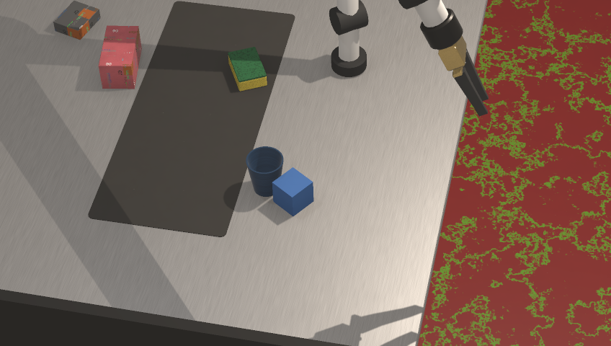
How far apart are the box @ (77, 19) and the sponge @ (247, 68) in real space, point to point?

About 1.4ft.

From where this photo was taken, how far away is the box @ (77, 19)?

About 10.8ft.

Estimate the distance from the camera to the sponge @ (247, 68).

About 10.3ft.

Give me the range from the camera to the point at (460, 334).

About 11.4ft.

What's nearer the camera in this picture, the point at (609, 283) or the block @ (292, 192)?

The block @ (292, 192).

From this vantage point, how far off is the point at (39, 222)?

About 9.5ft.

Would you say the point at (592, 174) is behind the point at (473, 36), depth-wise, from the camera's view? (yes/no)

Yes.

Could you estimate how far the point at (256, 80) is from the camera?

About 10.3ft.

